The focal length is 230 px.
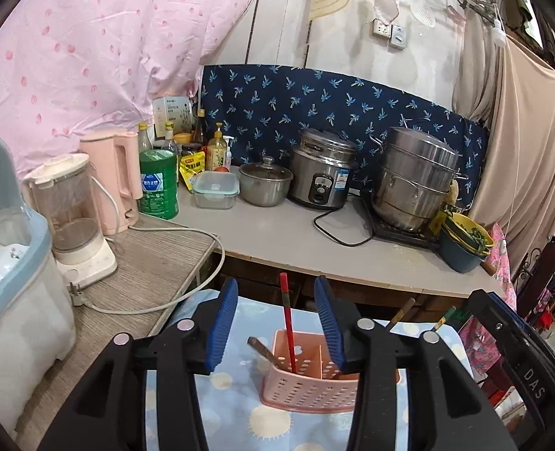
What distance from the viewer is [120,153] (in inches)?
15.40

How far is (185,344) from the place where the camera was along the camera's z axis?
0.068 meters

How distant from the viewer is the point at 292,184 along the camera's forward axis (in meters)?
0.816

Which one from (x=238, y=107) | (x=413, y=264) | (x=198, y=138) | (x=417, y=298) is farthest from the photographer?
(x=238, y=107)

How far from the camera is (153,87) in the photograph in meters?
0.653

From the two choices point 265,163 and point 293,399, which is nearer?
point 293,399

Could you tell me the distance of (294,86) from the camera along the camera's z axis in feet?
2.776

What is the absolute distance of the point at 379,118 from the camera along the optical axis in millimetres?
844

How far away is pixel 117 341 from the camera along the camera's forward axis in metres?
0.060

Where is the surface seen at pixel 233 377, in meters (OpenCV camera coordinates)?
(-0.073, 0.254, 0.310)

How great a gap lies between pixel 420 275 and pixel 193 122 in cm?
112.9

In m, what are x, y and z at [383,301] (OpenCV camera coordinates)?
(0.366, 0.263, 0.684)

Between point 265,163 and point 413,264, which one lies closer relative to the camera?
point 413,264

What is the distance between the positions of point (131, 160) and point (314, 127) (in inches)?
30.49

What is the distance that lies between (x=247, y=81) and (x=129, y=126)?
55.6 centimetres

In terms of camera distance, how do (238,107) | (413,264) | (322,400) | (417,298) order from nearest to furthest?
(322,400)
(413,264)
(417,298)
(238,107)

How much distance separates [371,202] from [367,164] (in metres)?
0.243

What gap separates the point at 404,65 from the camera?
77.3 cm

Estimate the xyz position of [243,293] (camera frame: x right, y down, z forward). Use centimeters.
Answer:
(-11.4, 23.1, 73.9)

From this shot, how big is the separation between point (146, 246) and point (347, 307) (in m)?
0.498

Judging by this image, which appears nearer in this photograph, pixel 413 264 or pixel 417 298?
pixel 413 264

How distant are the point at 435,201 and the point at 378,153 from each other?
0.417 metres

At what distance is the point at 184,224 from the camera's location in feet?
1.996
